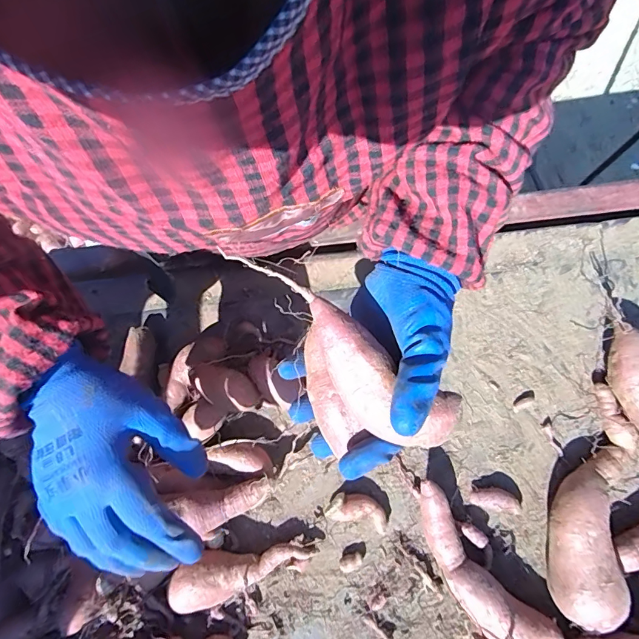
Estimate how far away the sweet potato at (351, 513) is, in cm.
42.0
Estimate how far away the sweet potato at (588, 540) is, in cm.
38.0
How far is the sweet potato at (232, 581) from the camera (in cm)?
40.8
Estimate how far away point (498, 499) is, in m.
0.402
